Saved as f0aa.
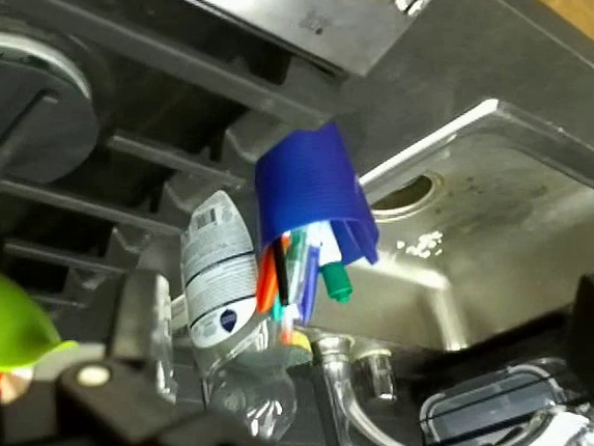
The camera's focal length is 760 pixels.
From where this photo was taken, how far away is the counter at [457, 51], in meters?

About 0.510 meters from the camera.

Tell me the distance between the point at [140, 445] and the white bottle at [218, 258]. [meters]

Straight line: 0.454 meters.

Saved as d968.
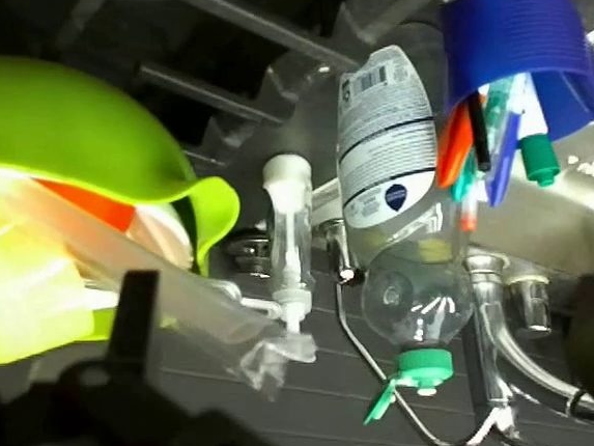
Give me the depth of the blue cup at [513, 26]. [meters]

Around 0.389 meters.

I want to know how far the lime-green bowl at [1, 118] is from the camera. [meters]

The camera is 0.275 meters from the lime-green bowl at [1, 118].

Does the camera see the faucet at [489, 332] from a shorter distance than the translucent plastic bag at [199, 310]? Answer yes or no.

No.

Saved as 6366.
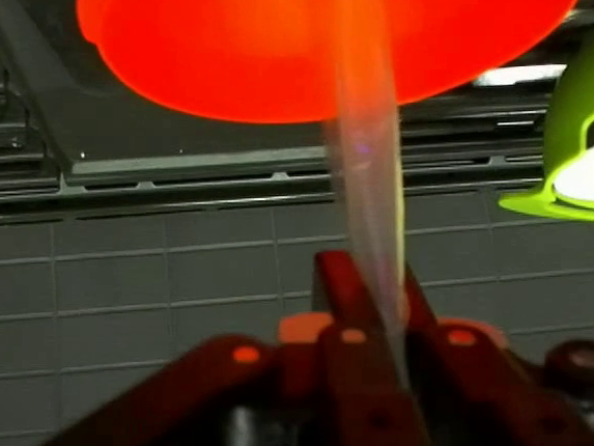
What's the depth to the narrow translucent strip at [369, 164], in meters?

Looks like 0.151 meters.

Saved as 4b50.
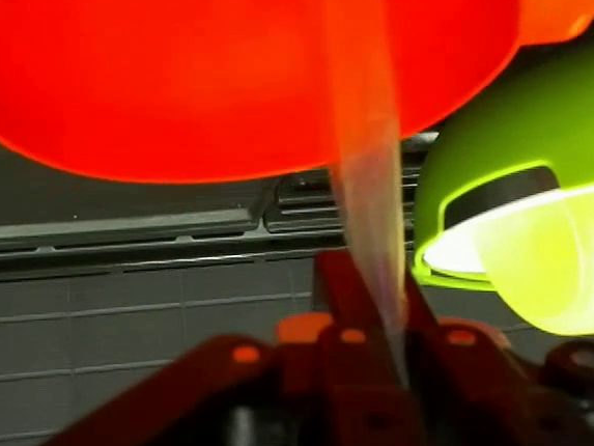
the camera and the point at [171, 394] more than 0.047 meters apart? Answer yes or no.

Yes.

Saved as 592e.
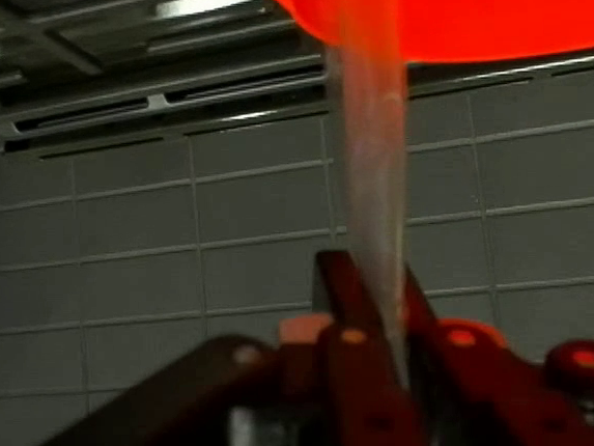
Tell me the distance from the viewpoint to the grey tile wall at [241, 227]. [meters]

0.536 meters, roughly.

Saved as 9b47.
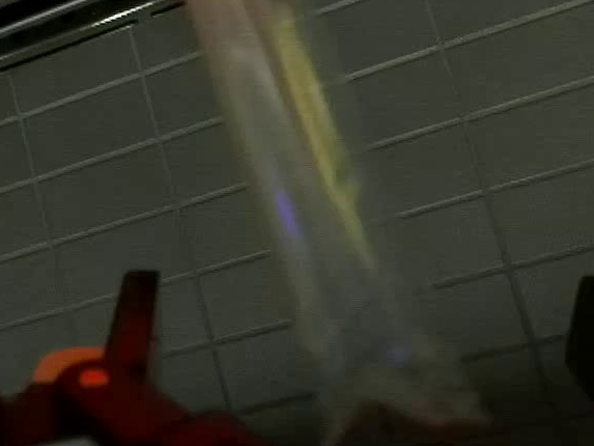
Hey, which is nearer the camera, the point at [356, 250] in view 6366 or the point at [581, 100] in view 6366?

It looks like the point at [356, 250] in view 6366 is nearer.

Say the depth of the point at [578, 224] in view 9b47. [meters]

Roughly 0.478 meters.

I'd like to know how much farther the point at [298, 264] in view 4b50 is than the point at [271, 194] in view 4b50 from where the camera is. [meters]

Roughly 0.137 meters farther from the camera.

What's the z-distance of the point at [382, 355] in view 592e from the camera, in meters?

The point at [382, 355] in view 592e sits about 0.123 meters away.

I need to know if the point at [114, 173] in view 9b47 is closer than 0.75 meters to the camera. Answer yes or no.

Yes.

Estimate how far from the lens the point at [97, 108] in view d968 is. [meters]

Its depth is about 0.302 meters.

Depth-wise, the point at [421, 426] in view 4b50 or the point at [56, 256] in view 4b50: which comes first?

The point at [421, 426] in view 4b50, it seems.

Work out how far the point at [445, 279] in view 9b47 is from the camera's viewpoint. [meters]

Looks like 0.488 meters.

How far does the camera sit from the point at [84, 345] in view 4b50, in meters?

0.627 meters or so.

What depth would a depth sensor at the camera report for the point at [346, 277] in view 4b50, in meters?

I'd say 0.154 meters.

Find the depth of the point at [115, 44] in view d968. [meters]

Looks like 0.340 meters.

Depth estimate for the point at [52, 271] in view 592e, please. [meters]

Approximately 0.568 meters.

